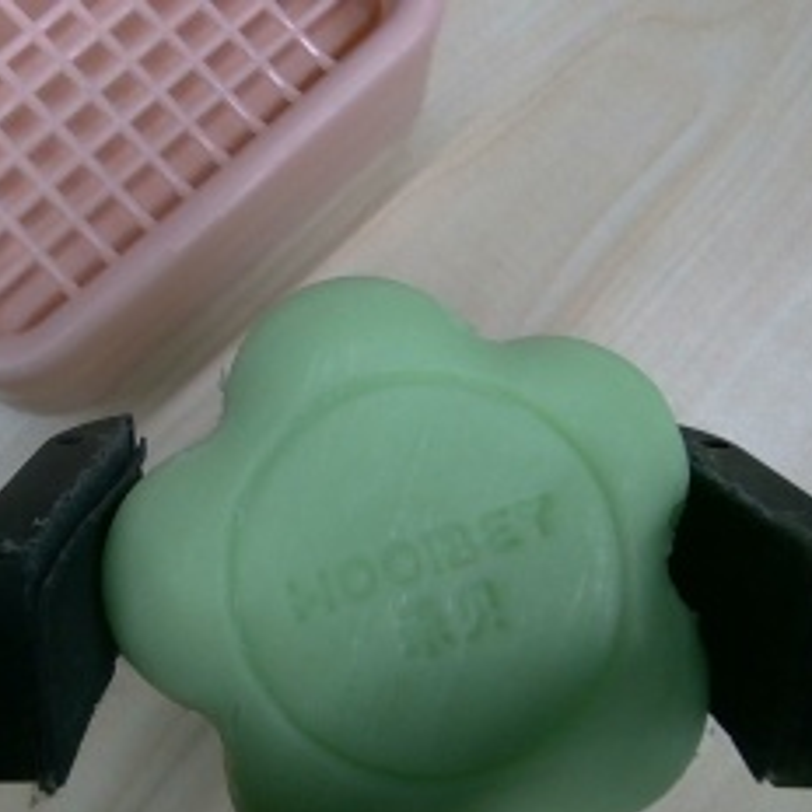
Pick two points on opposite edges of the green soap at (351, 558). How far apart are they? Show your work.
Real size: about 5.7 cm
Edge pixels: (109, 564), (665, 552)
Size in the image = sqrt((665 - 109)^2 + (564 - 552)^2) = 556 px
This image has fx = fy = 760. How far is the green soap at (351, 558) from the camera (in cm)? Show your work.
Distance = focal length * real size / size in the image = 760 * 5.7 / 556 = 7.8 cm
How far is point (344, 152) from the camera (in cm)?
15.5
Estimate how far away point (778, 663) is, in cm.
7.0
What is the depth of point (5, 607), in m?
0.067
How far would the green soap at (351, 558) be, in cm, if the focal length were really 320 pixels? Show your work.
Distance = focal length * real size / size in the image = 320 * 5.7 / 556 = 3.3 cm
